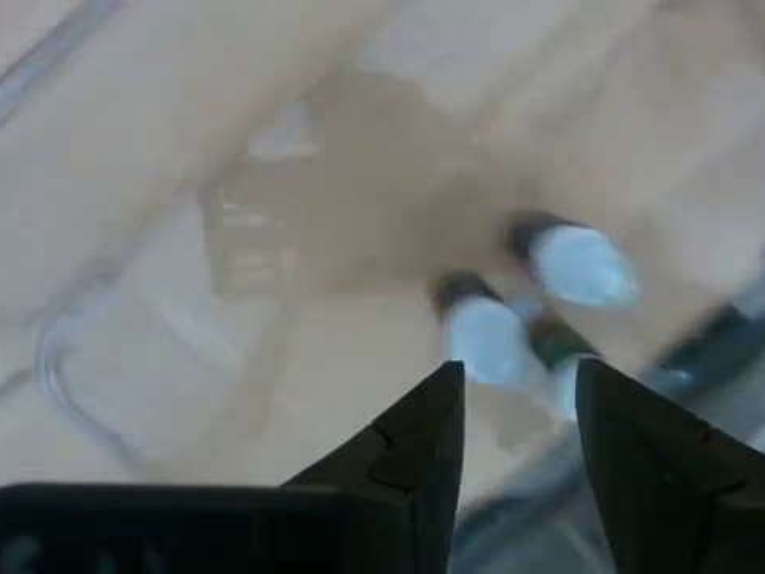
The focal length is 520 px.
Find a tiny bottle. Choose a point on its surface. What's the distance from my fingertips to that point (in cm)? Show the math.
Where the fingertips would meet: pixel (505, 383), depth ≈ 11.0 cm
Tiny bottle: pixel (577, 265), depth ≈ 12.9 cm
Forward = object depth − fingertip depth = 12.9 − 11.0 = 1.9 cm
Right of the fingertips ≈ 2.0 cm
Down from the fingertips ≈ -2.6 cm
Straight-line distance = √(forward² + right² + down²) = √(1.9² + 2.0² + (-2.6)²) = 3.8 cm
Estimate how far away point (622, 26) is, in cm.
14.3
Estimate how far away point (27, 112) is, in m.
0.124
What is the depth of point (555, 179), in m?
0.153
